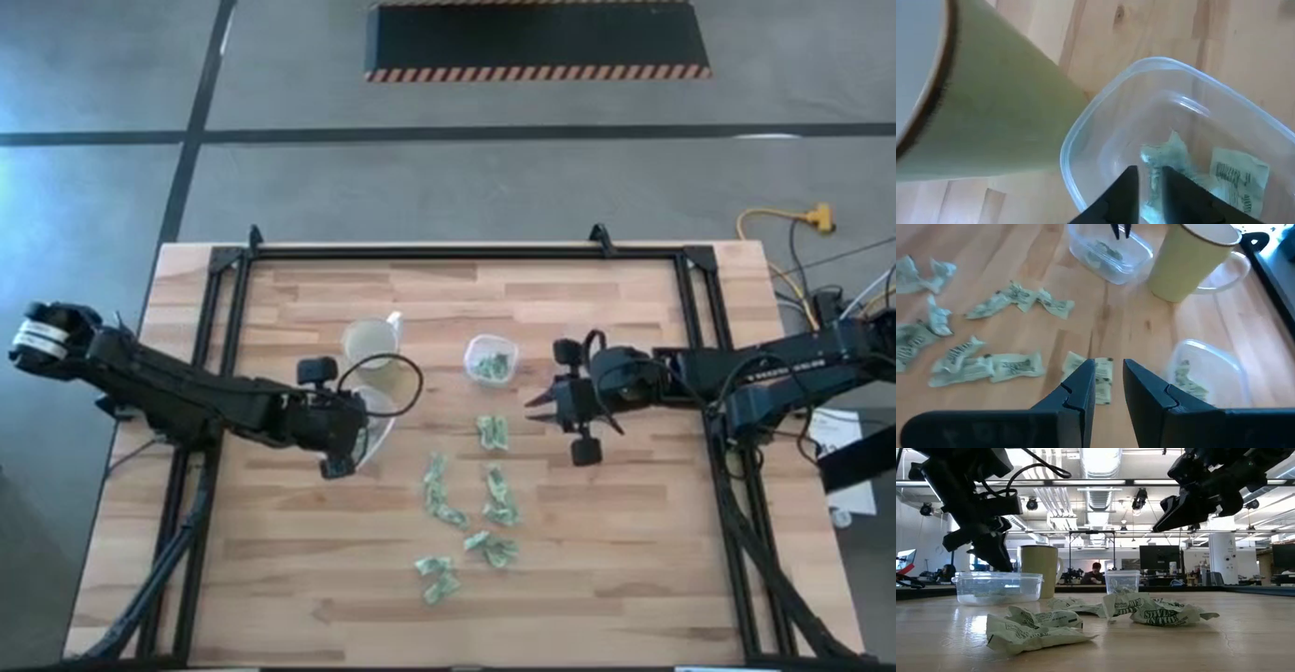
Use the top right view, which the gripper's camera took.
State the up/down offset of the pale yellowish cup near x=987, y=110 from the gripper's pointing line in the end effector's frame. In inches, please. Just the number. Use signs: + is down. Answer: -1.3
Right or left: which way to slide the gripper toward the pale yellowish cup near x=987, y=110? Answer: left
